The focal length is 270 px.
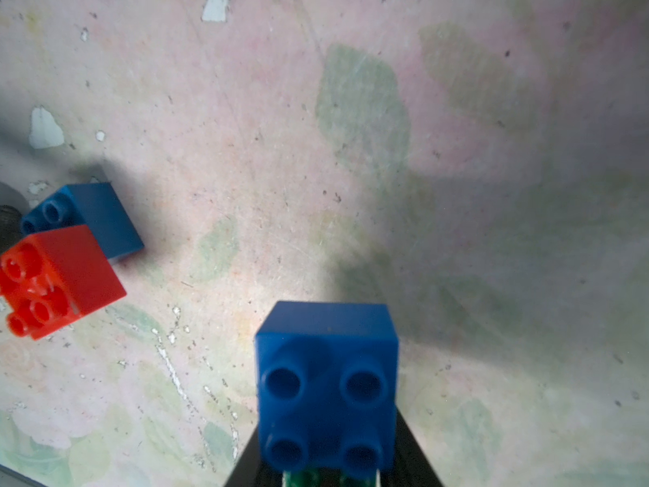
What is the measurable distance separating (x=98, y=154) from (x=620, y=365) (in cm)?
23.2

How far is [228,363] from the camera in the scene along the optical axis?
0.140 meters

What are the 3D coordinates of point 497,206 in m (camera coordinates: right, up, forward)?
(0.062, 0.012, 0.099)

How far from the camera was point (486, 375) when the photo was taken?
11.4 cm

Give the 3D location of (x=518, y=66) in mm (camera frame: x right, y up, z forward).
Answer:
(62, 52, 89)

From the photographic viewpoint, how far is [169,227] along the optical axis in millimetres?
128

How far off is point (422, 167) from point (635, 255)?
77mm

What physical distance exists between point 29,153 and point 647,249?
0.857 feet

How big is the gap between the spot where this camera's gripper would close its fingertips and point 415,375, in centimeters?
4.8

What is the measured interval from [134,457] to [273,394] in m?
0.185

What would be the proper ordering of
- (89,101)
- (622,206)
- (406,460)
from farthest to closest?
(89,101) > (622,206) > (406,460)

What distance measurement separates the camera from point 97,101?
4.78 inches

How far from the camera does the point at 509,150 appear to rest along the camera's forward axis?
0.095 m

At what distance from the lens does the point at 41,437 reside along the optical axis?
0.189 meters

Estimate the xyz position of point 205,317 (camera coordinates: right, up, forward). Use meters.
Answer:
(-0.060, -0.035, 0.136)

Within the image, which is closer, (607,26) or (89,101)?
(607,26)

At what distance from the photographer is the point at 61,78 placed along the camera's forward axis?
122 mm

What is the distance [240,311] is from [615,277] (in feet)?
0.486

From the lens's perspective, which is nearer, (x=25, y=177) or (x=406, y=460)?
(x=406, y=460)

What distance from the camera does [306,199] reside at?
0.369 feet

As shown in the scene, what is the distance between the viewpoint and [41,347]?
166 mm

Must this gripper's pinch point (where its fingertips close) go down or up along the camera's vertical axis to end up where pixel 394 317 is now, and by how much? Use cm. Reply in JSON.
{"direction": "up", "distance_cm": 2.4}

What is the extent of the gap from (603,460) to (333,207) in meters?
0.149

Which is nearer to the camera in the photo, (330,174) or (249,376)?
(330,174)

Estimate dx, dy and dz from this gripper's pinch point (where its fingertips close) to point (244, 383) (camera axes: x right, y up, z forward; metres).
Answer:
(-0.041, -0.015, 0.047)

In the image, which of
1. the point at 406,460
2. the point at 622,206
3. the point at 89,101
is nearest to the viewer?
the point at 406,460

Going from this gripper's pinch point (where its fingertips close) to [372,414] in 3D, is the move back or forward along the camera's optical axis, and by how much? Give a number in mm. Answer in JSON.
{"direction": "back", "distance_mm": 29}
